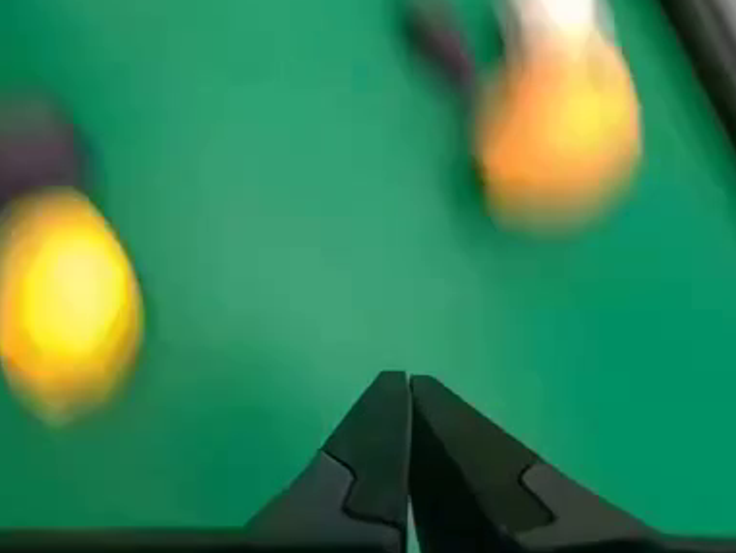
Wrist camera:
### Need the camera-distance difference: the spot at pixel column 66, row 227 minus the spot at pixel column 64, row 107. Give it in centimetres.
About -4.3 centimetres.

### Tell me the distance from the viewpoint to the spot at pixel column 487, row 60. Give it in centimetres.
31.6 centimetres.

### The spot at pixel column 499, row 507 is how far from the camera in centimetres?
6.4 centimetres.

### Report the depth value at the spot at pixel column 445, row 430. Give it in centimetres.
It's 8.3 centimetres away.

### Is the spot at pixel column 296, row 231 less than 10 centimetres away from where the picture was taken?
nope

